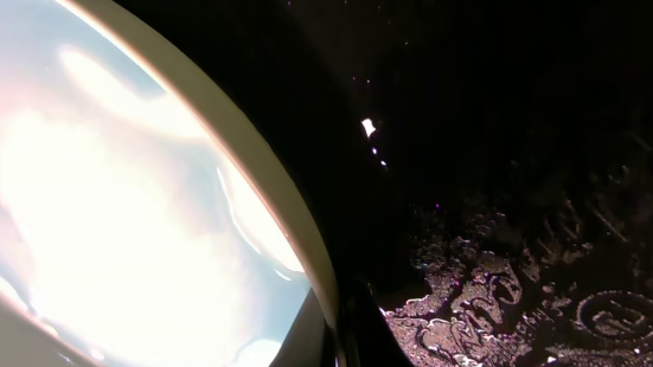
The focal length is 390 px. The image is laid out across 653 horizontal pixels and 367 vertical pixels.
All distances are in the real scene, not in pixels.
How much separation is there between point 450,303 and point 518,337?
18 millimetres

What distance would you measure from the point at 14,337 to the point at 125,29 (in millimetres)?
179

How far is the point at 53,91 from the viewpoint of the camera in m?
0.108

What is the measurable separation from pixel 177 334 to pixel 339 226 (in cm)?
9.2

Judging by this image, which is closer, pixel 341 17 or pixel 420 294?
pixel 341 17

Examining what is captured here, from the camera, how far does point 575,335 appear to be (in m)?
0.087

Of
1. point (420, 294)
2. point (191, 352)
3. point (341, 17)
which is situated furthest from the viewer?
point (191, 352)

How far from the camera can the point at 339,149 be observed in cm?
8.4

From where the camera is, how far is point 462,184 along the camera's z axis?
7.8 centimetres

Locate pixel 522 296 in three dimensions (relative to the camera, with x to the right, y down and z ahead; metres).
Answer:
(0.044, 0.025, 0.087)

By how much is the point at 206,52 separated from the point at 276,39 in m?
0.017

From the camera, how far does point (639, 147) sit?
0.064m

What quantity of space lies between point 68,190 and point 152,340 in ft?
0.228

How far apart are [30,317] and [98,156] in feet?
0.398

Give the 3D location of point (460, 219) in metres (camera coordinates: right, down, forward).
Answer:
(0.029, 0.008, 0.083)

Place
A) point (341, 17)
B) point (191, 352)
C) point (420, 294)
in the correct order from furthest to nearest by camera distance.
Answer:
1. point (191, 352)
2. point (420, 294)
3. point (341, 17)

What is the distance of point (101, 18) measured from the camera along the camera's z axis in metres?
0.079

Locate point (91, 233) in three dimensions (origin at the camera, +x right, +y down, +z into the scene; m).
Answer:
(-0.081, 0.017, 0.133)

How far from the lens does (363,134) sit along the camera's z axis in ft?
0.265

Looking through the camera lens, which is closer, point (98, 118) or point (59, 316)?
point (98, 118)

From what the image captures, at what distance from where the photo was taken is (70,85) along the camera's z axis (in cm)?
10.5

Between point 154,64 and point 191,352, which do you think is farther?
point 191,352

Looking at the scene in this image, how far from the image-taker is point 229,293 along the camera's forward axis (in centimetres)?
12.2
